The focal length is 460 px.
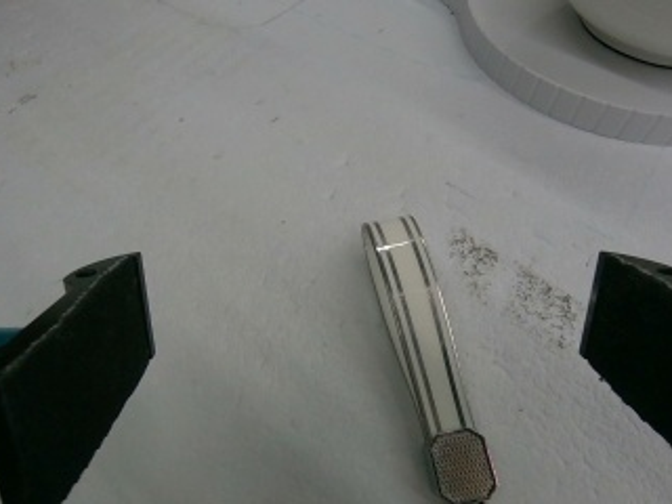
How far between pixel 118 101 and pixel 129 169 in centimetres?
4.8

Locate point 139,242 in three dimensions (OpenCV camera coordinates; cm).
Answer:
(-7.6, -0.4, 17.2)

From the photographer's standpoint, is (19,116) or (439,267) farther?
(19,116)

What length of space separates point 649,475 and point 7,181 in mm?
254

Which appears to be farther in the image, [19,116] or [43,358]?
[19,116]

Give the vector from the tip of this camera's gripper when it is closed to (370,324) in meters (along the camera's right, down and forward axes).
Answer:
(0.008, 0.018, 0.042)

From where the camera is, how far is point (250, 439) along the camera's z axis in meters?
0.134

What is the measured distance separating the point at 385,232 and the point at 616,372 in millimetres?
80

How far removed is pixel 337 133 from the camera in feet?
0.670

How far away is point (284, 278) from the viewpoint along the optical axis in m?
0.164

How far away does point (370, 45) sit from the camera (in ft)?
0.789

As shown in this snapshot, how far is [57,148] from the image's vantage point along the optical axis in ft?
0.658

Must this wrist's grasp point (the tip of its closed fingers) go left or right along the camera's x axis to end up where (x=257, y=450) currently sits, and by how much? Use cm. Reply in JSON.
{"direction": "left", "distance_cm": 2.7}

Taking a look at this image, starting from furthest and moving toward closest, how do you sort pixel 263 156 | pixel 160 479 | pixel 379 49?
1. pixel 379 49
2. pixel 263 156
3. pixel 160 479

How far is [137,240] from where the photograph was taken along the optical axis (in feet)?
0.566

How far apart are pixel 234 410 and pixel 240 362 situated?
0.050 ft

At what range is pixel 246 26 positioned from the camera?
25.1cm

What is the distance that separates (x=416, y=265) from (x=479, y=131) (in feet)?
0.303

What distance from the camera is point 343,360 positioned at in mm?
147

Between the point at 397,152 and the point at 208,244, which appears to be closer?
the point at 208,244

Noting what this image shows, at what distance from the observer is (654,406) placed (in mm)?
80

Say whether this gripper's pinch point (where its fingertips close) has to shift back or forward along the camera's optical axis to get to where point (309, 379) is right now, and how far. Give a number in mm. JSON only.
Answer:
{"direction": "forward", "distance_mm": 31}

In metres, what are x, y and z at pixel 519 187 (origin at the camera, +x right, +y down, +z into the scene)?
(0.074, -0.026, 0.187)

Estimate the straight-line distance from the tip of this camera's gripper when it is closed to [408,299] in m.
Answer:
0.033

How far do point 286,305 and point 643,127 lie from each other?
0.168 metres

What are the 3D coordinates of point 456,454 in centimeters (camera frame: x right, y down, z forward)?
(3.2, 5.5, 12.4)

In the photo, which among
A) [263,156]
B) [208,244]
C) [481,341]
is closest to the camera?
[481,341]
